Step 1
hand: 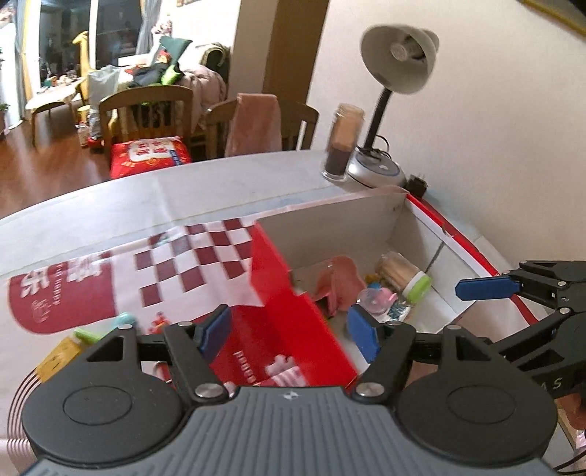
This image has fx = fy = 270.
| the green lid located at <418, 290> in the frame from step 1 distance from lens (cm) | 33.5 |
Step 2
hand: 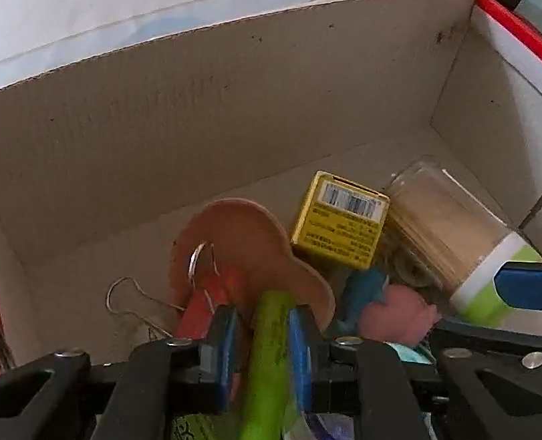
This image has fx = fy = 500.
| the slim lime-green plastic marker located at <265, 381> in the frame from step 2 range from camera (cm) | 19.1 |
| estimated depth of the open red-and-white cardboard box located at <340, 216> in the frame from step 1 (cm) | 38.5 |
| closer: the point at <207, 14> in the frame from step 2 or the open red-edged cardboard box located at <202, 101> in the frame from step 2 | open red-edged cardboard box located at <202, 101> in the frame from step 2 |
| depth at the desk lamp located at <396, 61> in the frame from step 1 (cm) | 39.4 |
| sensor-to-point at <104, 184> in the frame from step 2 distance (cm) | 21.8 |
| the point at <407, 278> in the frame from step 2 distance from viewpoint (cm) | 22.2 |
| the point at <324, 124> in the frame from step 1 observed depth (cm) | 108.1 |
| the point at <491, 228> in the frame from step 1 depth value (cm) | 61.2 |
